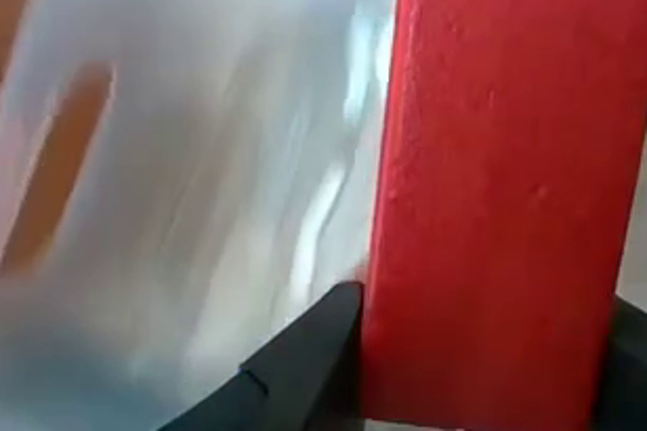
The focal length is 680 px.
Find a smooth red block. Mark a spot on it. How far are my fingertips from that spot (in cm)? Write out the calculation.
Where the fingertips would meet: at (458, 316), depth ≈ 11.0 cm
Smooth red block: at (530, 5), depth ≈ 7.6 cm
Ahead = object depth − fingertip depth = 7.6 − 11.0 = -3.4 cm
Right of the fingertips ≈ 0.5 cm
Down from the fingertips ≈ -4.1 cm
Straight-line distance = √(ahead² + right² + down²) = √((-3.4)² + 0.5² + (-4.1)²) = 5.3 cm
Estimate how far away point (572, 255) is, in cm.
8.1
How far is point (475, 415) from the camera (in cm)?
8.6
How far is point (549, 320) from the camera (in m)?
0.08
